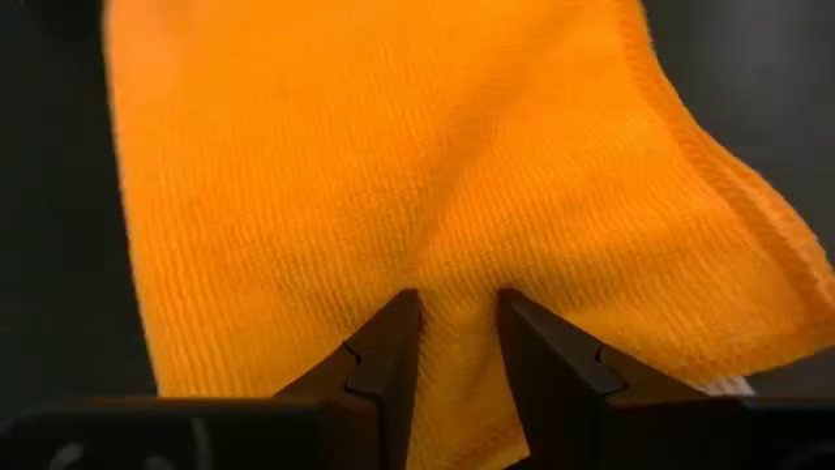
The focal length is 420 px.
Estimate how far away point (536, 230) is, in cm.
10.5
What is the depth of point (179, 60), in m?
0.116
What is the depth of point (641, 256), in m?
0.103
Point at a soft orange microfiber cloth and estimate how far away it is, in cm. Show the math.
Position in the image: (448, 148)
Edge pixels: (129, 234), (810, 234)
Apparent size = 810 - 129 = 681 px
Real size: about 16.9 cm
Depth = focal length * real size / apparent size = 420 * 16.9 / 681 = 10.4 cm
